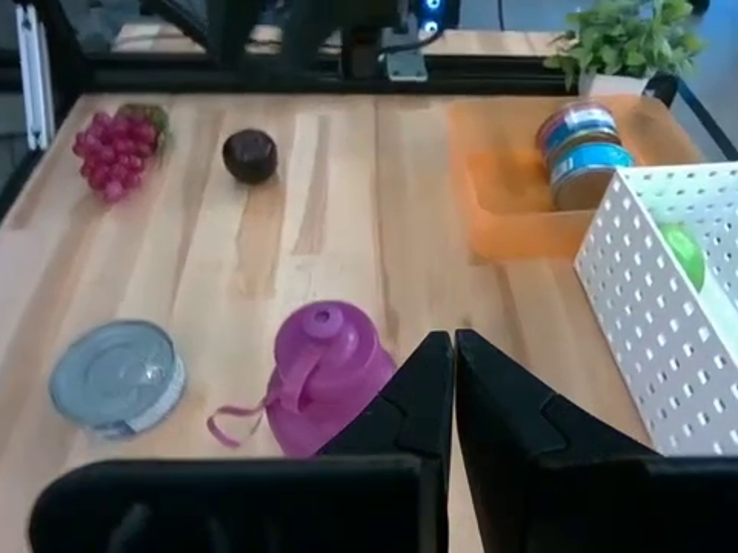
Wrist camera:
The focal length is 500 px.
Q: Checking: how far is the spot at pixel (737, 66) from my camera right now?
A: approx. 236.8cm
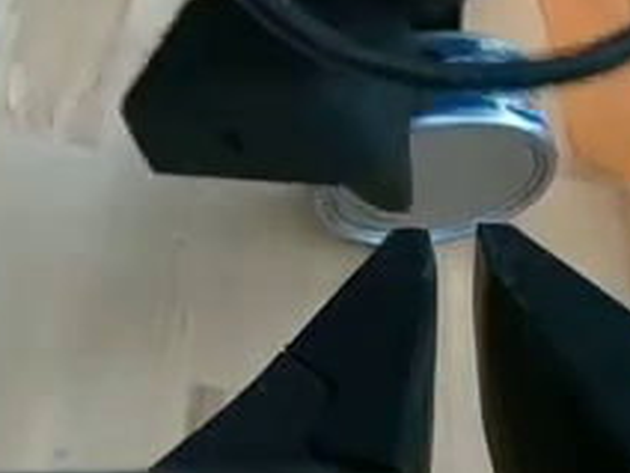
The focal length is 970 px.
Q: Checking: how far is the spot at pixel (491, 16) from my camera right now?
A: approx. 43.4cm
